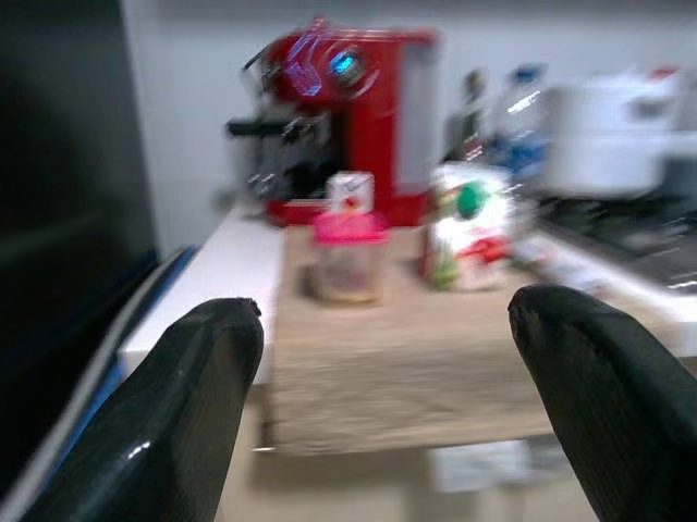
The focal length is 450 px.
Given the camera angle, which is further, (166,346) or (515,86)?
(515,86)

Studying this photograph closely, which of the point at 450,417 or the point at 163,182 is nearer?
the point at 450,417

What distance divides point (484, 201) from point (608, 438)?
35.7 centimetres

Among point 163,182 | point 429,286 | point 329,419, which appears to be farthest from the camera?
point 163,182

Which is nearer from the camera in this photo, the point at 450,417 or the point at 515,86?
the point at 450,417

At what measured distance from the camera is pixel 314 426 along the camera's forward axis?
33.3 cm

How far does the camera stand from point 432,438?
13.77 inches

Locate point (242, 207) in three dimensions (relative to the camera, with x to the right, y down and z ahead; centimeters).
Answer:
(-19.8, -10.4, 79.3)

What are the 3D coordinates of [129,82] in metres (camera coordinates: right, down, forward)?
(-0.378, -0.310, 0.739)

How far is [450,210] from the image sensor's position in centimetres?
41.0

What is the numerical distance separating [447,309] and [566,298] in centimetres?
31.1

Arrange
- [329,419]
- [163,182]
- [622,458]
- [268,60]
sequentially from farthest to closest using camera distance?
[163,182] > [268,60] > [329,419] > [622,458]

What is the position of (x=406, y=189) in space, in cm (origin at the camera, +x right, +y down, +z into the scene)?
(8.0, -11.1, 65.4)

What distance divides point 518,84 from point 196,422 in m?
0.542

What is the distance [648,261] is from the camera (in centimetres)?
52.1

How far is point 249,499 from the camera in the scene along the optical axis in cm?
39.4

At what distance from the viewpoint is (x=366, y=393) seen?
333mm

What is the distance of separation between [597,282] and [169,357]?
0.497 meters

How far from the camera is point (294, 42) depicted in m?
0.590

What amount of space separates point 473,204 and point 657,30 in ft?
2.633

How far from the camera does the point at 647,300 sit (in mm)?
422

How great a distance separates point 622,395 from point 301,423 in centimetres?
29.5

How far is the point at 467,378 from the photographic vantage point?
343mm
